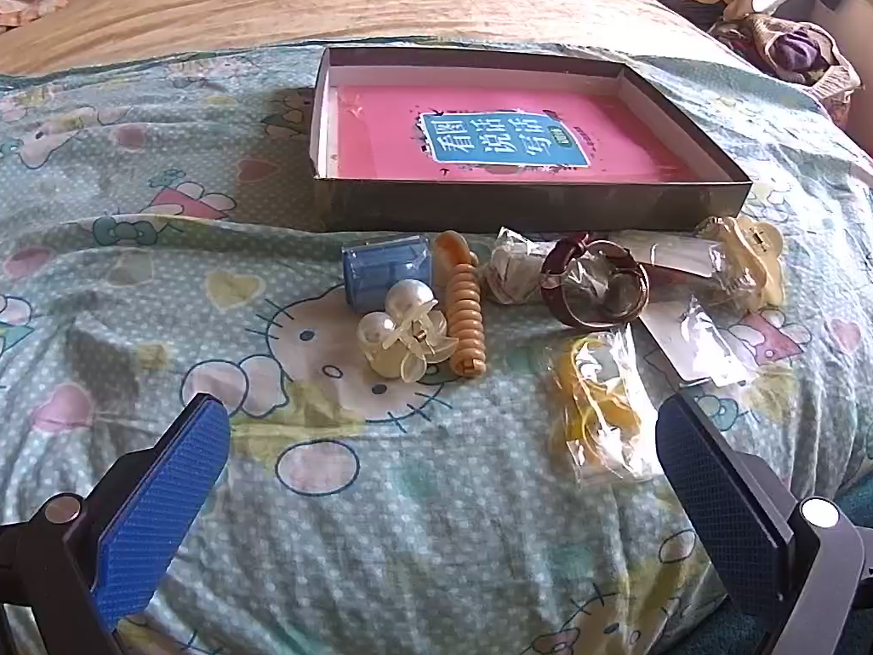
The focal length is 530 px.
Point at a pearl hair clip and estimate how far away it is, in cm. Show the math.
Pixel: (402, 329)
Edge pixels: (385, 307), (429, 367)
Size in pixels = sqrt((429 - 385)^2 + (367 - 307)^2) = 74 px
True size: about 3.5 cm
Distance from the camera = focal length * true size / size in pixels = 530 * 3.5 / 74 = 25.1 cm
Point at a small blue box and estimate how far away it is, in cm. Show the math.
Pixel: (385, 269)
Edge pixels: (344, 282), (432, 266)
Size in pixels = sqrt((432 - 344)^2 + (282 - 266)^2) = 89 px
True size: about 4.3 cm
Distance from the camera = focal length * true size / size in pixels = 530 * 4.3 / 89 = 25.6 cm
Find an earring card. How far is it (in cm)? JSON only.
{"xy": [699, 345], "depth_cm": 26.2}
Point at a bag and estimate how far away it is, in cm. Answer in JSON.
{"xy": [598, 410], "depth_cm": 22.9}
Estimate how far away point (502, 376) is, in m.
0.247
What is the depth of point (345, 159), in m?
0.362
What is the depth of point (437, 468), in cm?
21.1
